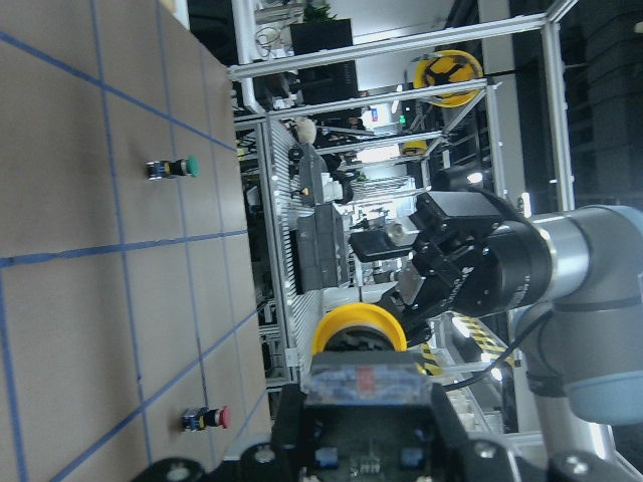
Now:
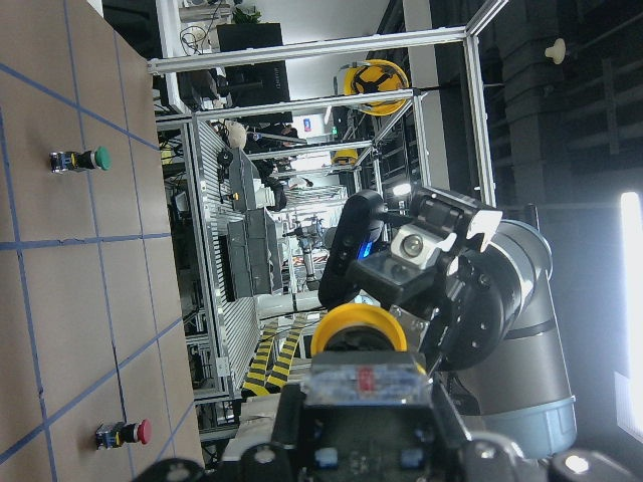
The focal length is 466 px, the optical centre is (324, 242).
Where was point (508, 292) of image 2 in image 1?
moved
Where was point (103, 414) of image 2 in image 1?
[189, 399]
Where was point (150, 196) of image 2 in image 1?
[229, 196]
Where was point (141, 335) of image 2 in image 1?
[221, 327]
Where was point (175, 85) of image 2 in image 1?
[250, 88]
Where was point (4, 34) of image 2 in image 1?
[109, 58]
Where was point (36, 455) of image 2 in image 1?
[135, 434]
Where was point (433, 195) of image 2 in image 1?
moved
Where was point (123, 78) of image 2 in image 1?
[205, 86]
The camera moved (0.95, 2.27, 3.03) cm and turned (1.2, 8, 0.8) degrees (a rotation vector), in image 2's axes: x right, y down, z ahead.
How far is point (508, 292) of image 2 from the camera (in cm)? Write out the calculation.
Match in image 1: it moved, so can't triangulate
Depth ≈ 28.1 cm
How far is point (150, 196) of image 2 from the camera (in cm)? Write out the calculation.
Match in image 1: (229, 196)
Lens distortion: small
Without the rotation = (229, 196) rotated by (-1.2, -8, -0.8) degrees = (158, 206)
Disparity in y = 206 − 196 = 10 px
Pixels from centre = 206 − 242 = -36 px
Depth = (focal length × move down − pixels from centre × move ahead) / disparity = (466 × 2.27 − (-36) × 3.03) / 10 = (1057.82 − (-109.08)) / 10 = 1166.9 / 10 = 116.7 cm
